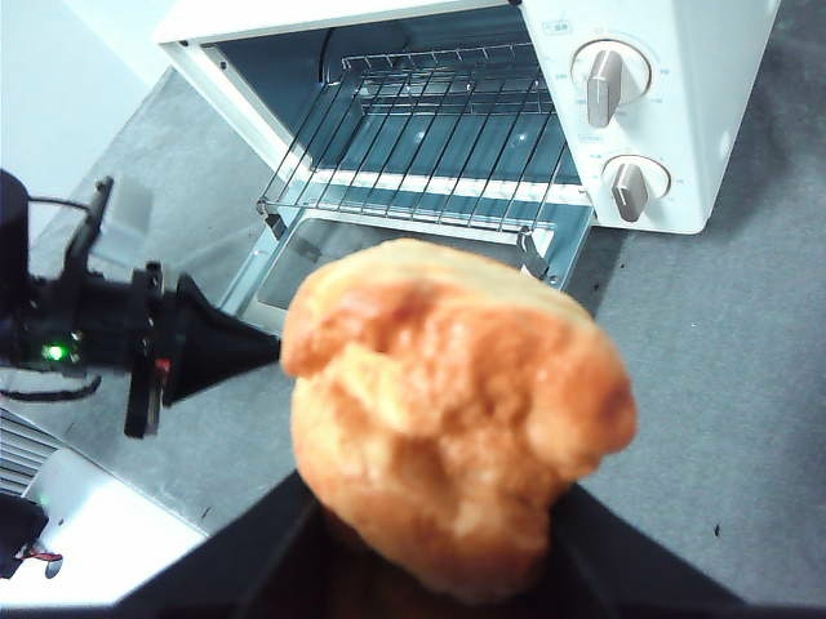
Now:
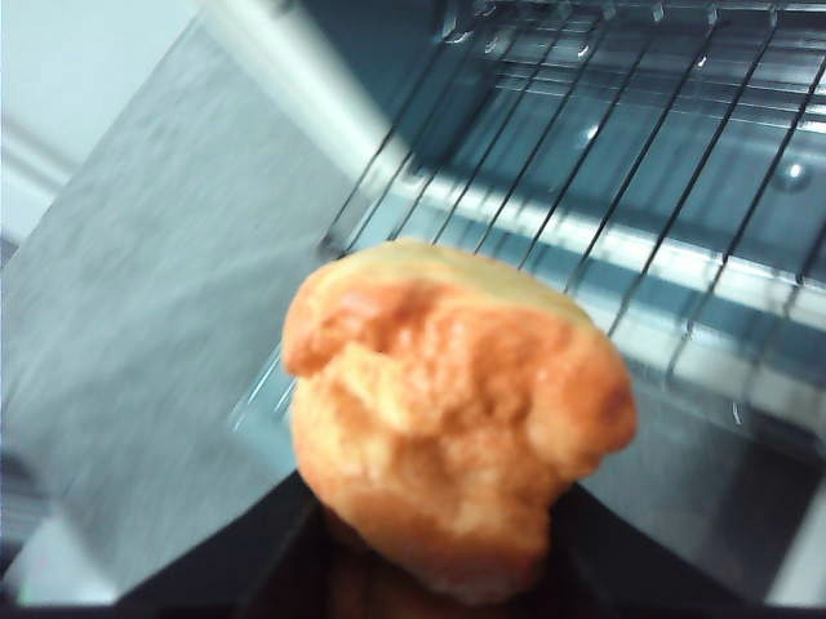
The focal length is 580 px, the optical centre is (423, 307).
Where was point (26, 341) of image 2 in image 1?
hidden
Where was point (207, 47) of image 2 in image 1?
[155, 120]
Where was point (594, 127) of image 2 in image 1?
[424, 130]
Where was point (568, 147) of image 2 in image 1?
[410, 143]
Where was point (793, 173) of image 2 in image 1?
[522, 135]
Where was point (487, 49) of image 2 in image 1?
[354, 90]
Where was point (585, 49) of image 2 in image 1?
[416, 86]
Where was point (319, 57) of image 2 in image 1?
[247, 96]
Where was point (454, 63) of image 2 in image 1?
[336, 101]
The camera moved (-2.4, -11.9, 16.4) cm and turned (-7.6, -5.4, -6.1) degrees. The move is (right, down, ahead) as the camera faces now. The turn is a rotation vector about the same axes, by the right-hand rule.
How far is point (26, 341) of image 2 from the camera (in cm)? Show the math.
In image 1: hidden, so can't triangulate
Depth by eye ~ 56.2 cm
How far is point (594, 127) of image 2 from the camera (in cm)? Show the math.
In image 1: (424, 130)
Lens distortion: small
Without the rotation = (424, 130) rotated by (7.6, 5.4, 6.1) degrees = (505, 45)
Parallax in x = 505 - 594 = -89 px
Pixels from centre = 505 - 423 = 82 px
Depth = (focal length * move right - pixels from centre * move ahead) / parallax = (580 * (-2.4) - 82 * 16.4) / (-89) = (-1392 - 1344.8) / (-89) = -2736.8 / (-89) = 30.8 cm
